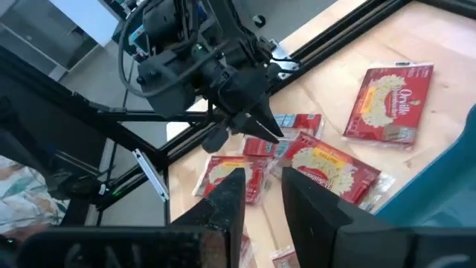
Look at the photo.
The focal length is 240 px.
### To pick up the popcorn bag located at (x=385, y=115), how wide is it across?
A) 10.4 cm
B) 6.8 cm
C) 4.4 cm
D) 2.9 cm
A

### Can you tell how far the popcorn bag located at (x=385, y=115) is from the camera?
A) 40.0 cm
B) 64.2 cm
A

